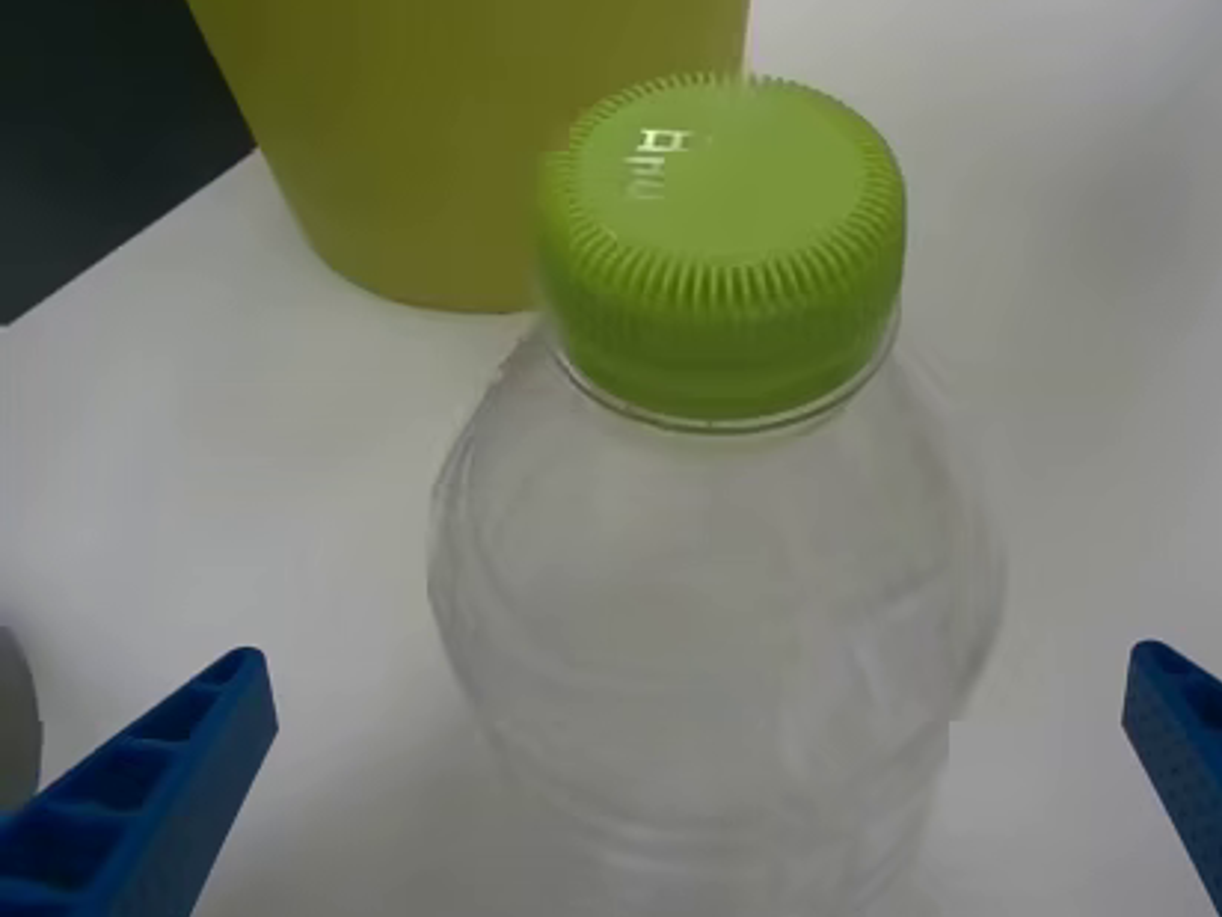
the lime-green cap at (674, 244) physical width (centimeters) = 2.9
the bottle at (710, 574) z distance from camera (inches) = 4.3
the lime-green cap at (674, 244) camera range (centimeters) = 9.0
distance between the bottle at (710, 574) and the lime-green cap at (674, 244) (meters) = 0.034
